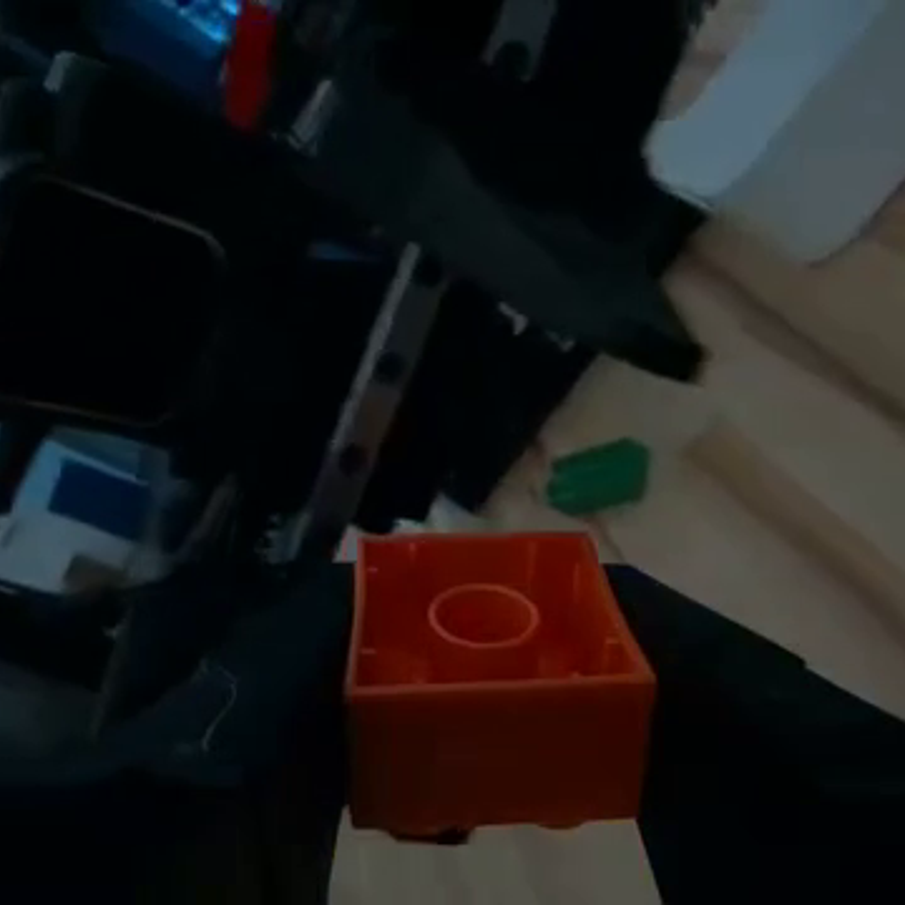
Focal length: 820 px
**Question:** Does the green block seen at <602, 476> or the small orange block seen at <501, 677> sit farther from the camera?
(1) the small orange block (2) the green block
**Answer:** 2

**Question:** Is the small orange block seen at <501, 677> small enough across to fit a 2.1 inches opening?
(1) Yes (2) No
**Answer:** 1

